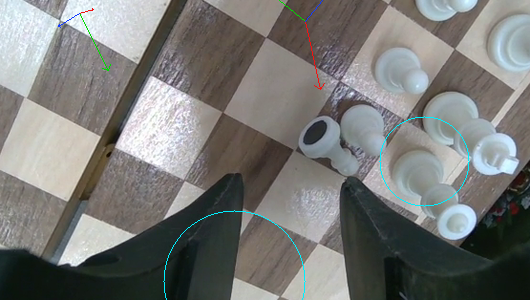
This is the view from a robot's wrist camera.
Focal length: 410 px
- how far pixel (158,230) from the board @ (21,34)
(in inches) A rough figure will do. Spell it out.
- Four inches
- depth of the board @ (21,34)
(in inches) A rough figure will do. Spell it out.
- Six inches
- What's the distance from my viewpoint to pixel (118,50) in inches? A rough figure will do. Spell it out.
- Six inches
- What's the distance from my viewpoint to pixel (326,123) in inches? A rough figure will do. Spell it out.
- Six inches
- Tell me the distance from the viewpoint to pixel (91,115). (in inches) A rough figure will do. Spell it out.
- Six inches
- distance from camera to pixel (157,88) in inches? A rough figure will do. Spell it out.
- Six inches
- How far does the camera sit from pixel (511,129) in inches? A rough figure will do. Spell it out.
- Six inches
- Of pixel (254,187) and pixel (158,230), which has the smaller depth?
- Pixel (158,230)
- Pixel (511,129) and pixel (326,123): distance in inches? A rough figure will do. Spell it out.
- Three inches
